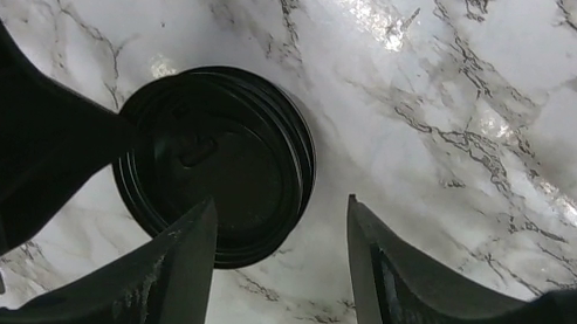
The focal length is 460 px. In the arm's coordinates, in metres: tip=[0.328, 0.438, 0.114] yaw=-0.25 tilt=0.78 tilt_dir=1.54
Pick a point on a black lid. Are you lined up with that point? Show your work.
Black lid: pixel (224, 136)
Spot straight below the gripper: (323, 167)
Error right in the picture ≈ -0.044 m
Error up in the picture ≈ 0.018 m
Picture right, in the arm's axes = (cos(yaw), sin(yaw)) = (cos(-0.25), sin(-0.25)) = (0.969, -0.247)
Picture up, in the arm's axes = (-sin(yaw), cos(yaw)) = (0.247, 0.969)
Move = error right · picture right + error up · picture up = -0.044 · (0.969, -0.247) + 0.018 · (0.247, 0.969) = (-0.038, 0.028) m
New position = tip + move = (0.328, 0.438) + (-0.038, 0.028) = (0.290, 0.466) m
Length of the move = √((-0.038)² + 0.028²) = 0.047 m
Lined up (within 0.02 m)? 0.047 ≥ 0.02, so no
